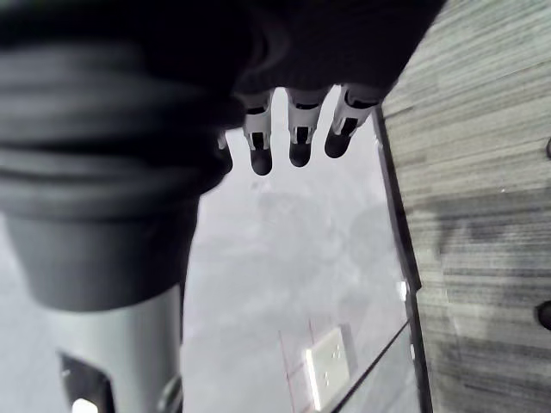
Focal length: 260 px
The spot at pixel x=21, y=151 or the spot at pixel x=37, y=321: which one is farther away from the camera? the spot at pixel x=37, y=321
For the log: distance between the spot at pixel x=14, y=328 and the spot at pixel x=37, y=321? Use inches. 0.5 inches
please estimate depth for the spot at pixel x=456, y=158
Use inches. 21.6 inches
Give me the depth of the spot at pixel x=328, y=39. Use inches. 2.4 inches
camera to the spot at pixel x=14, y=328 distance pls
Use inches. 6.9 inches
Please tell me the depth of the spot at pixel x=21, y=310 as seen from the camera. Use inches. 7.0 inches
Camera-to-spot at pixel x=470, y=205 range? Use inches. 21.3 inches
